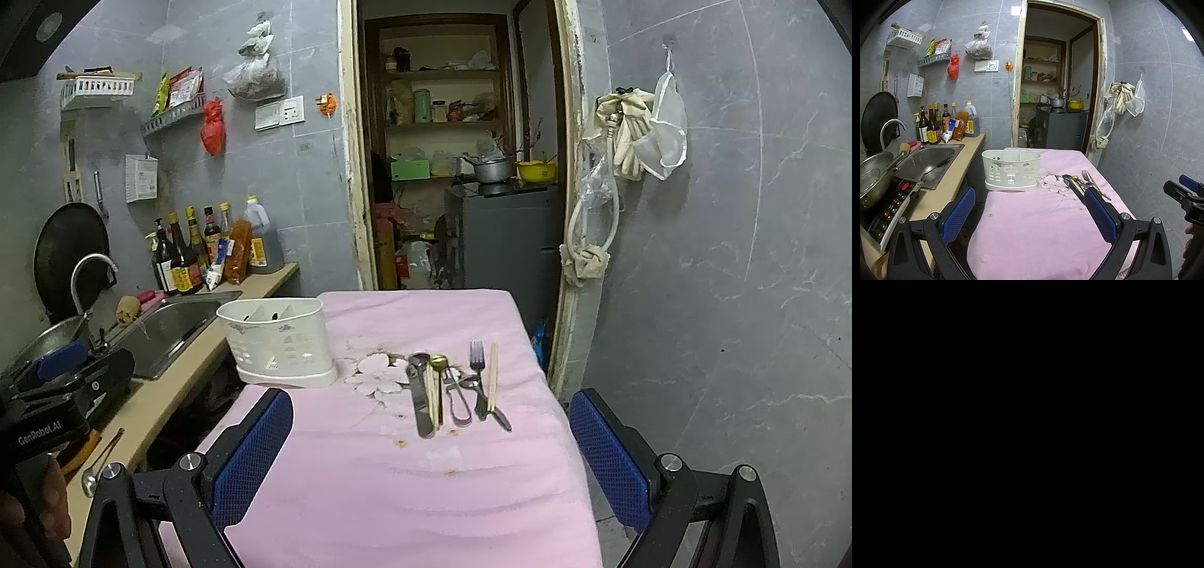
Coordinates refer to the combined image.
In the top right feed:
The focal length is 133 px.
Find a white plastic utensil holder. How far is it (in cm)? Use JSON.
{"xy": [1011, 170], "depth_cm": 39.7}
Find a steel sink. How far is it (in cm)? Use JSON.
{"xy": [929, 162], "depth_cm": 66.8}
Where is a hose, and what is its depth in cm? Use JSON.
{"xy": [1112, 124], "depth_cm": 93.3}
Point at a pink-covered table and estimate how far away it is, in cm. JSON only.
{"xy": [1032, 225], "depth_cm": 30.9}
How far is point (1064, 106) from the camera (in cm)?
158.5
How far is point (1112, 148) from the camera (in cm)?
99.3
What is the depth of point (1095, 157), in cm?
117.6
